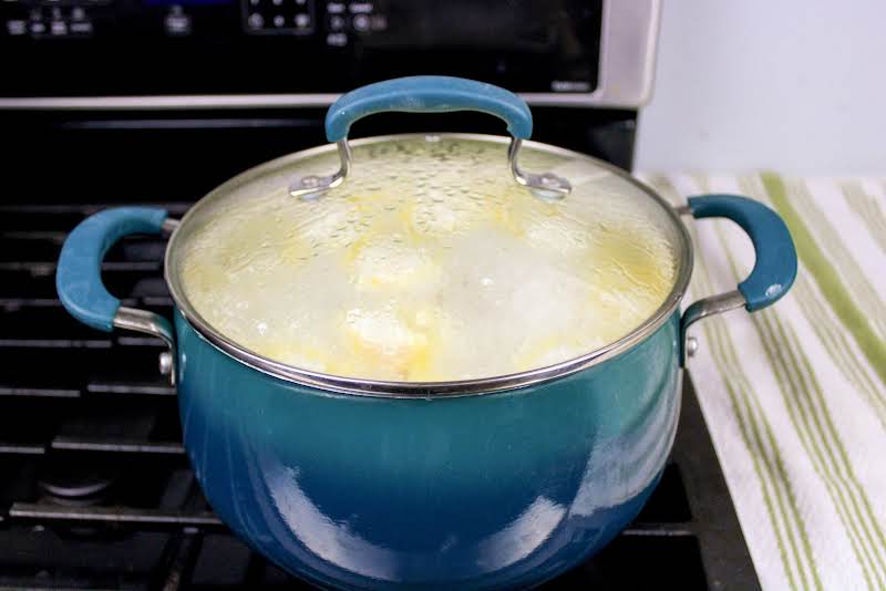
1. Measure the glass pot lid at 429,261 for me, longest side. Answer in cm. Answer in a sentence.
The length of the glass pot lid at 429,261 is about 26.5 centimeters.
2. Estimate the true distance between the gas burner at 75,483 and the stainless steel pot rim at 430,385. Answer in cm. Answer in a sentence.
The 3D distance between the gas burner at 75,483 and the stainless steel pot rim at 430,385 comes to 27.9 centimeters.
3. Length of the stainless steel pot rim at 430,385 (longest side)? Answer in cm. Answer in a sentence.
Physically, the stainless steel pot rim at 430,385 is about 23.2 centimeters in length.
